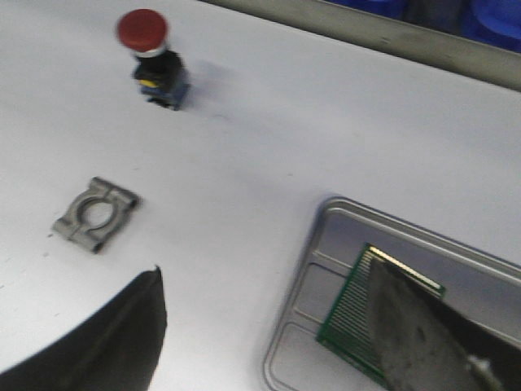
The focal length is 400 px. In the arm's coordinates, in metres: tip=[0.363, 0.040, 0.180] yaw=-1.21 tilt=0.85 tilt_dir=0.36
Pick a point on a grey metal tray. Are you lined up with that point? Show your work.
Grey metal tray: at (482, 284)
Where the gripper would land, going straight down: (267, 356)
Offset right in the image ≈ 0.151 m
Offset up in the image ≈ 0.044 m
Image right, in the arm's axes = (cos(yaw), sin(yaw)) = (cos(-1.21), sin(-1.21)) = (0.353, -0.936)
Image up, in the arm's axes = (-sin(yaw), cos(yaw)) = (0.936, 0.353)
Move = offset right × image right + offset up × image up = 0.151 × (0.353, -0.936) + 0.044 × (0.936, 0.353) = (0.094, -0.126) m
Goal = tip + move = (0.363, 0.040) + (0.094, -0.126) = (0.457, -0.086) m
Length of the move = √(0.094² + (-0.126)²) = 0.157 m
Lined up (within 0.02 m)? 0.157 ≥ 0.02, so no
